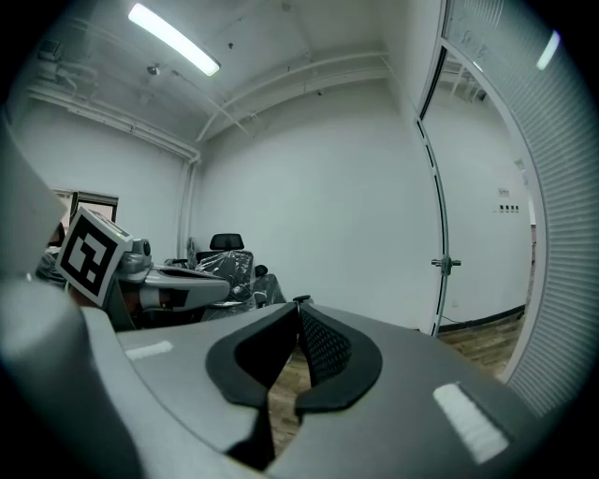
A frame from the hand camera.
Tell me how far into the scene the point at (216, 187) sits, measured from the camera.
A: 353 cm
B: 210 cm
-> B
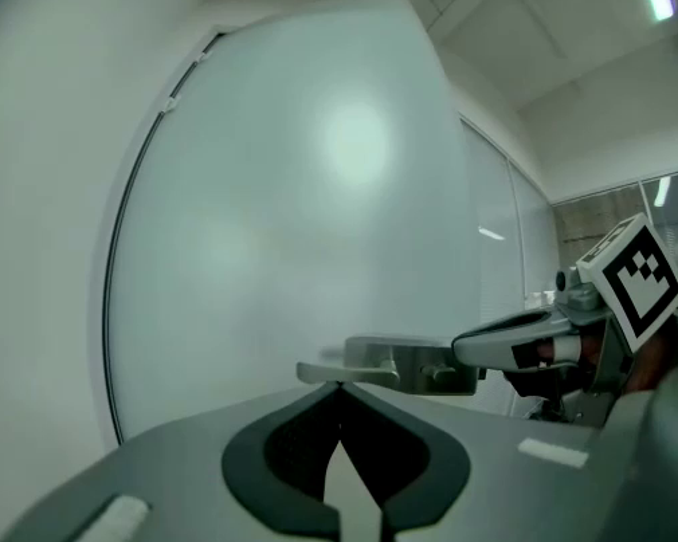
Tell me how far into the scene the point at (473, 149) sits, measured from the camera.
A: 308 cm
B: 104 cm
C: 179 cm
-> B
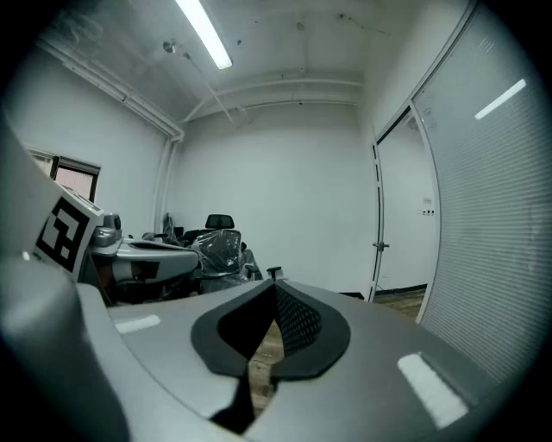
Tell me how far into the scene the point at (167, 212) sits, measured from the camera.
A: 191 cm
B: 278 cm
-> A
